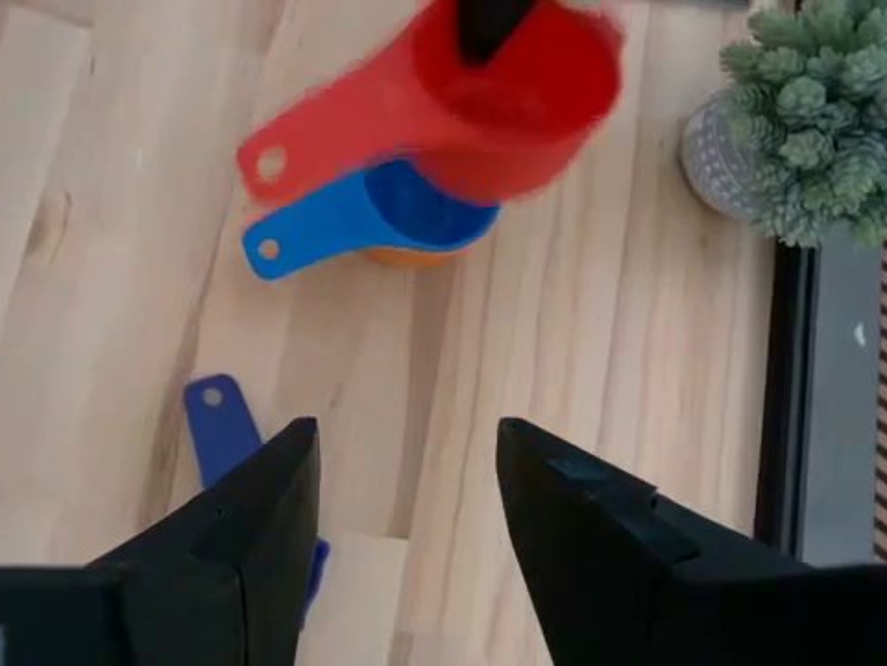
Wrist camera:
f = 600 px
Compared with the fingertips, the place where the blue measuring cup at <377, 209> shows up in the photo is higher.
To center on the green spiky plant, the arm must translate right.
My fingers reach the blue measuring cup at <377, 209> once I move 0 cm to the left, 1 cm up and 20 cm forward.
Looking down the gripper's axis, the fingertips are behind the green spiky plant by 25 cm.
